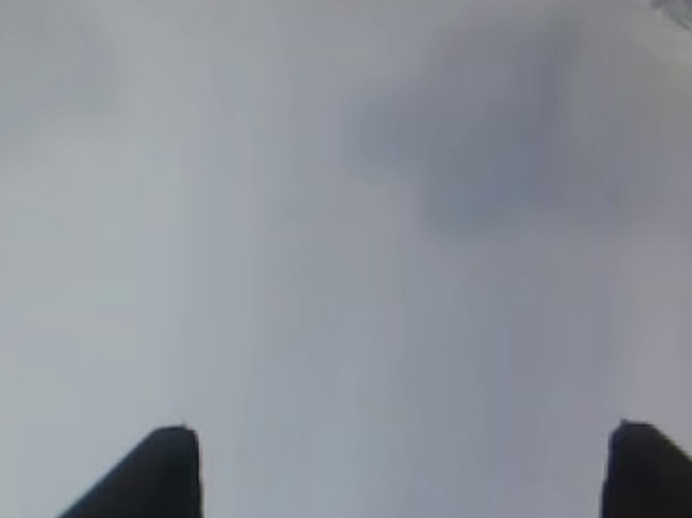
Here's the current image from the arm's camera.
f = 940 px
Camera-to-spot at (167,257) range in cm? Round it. 27 centimeters
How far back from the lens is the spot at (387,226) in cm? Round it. 28 centimeters
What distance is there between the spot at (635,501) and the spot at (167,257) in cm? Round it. 19 centimeters
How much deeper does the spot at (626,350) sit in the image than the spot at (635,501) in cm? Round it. 18 centimeters
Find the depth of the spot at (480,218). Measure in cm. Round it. 28 centimeters
